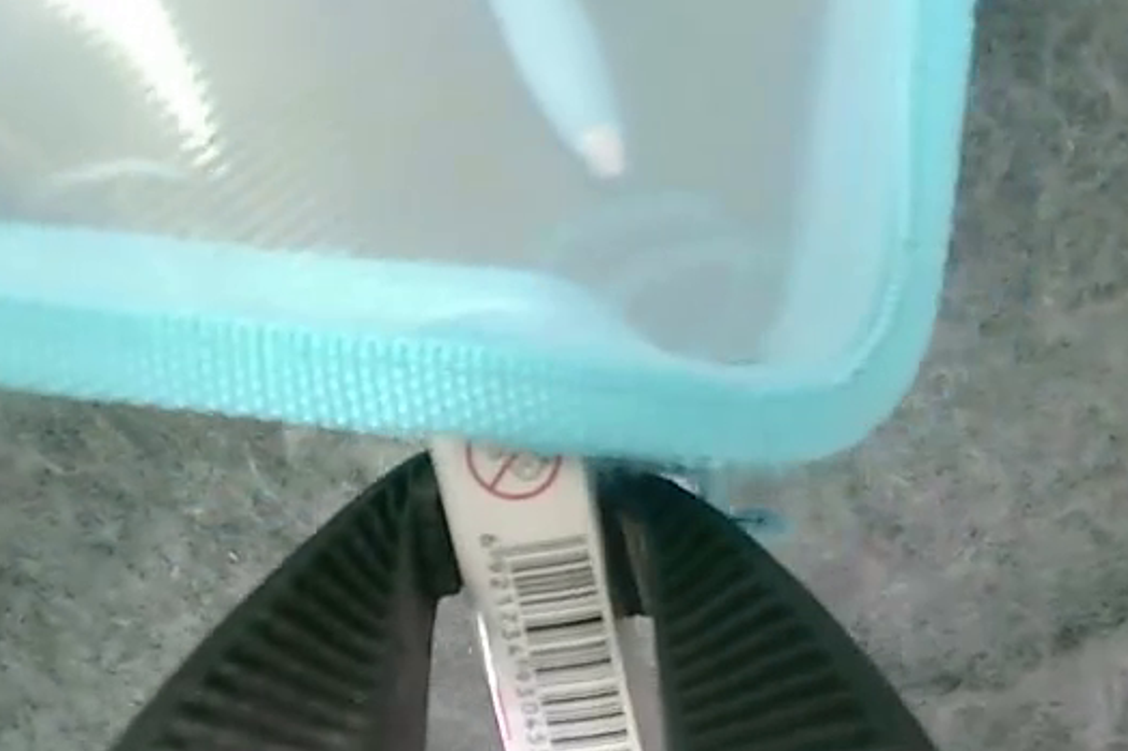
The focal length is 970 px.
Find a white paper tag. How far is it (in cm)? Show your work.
Location: (543, 661)
Endpoints: (478, 635), (610, 604)
Apparent span = sqrt((610 - 478)**2 + (635 - 604)**2) = 136 px
True span ~ 1.7 cm
Distance from the camera = focal length * true span / apparent span = 970 * 1.7 / 136 = 12.1 cm
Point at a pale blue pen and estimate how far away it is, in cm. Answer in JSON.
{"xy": [526, 24], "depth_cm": 21.8}
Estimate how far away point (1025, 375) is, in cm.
21.1
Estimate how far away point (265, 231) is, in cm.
20.1
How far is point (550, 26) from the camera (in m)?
0.219
